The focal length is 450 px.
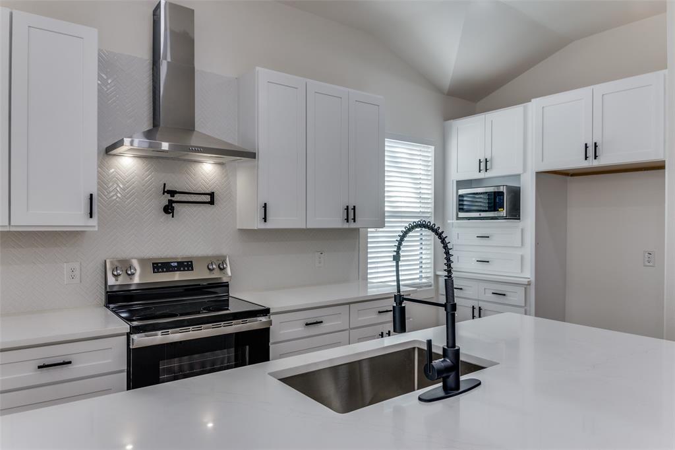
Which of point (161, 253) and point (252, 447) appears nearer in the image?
point (252, 447)

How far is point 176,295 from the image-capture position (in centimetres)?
286

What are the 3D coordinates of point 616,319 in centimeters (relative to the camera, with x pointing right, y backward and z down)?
(235, -379, 80)

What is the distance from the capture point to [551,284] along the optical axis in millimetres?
3992

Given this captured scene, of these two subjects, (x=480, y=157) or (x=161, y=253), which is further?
(x=480, y=157)

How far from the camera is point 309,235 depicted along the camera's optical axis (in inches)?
142

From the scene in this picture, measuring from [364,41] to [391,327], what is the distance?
2.51 meters

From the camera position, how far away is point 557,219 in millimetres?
4031

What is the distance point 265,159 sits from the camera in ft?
9.87

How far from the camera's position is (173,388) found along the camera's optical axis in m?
1.25

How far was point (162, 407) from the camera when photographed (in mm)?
1127

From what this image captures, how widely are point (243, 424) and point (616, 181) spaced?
3845mm

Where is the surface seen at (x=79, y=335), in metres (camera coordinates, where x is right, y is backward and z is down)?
(-1.15, -2.00, 0.49)

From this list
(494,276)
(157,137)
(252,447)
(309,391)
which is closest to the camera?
(252,447)

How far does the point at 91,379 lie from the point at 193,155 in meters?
1.38

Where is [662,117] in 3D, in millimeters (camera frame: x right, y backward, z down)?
(2219, -3068, -732)

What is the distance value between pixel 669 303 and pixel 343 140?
2379 mm

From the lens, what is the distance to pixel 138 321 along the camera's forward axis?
7.26ft

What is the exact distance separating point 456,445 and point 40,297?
95.4 inches

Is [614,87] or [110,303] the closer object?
[110,303]

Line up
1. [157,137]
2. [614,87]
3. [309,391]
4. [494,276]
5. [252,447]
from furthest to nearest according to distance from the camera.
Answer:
[494,276] → [614,87] → [157,137] → [309,391] → [252,447]

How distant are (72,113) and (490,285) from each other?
3414mm

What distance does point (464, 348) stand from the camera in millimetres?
1710
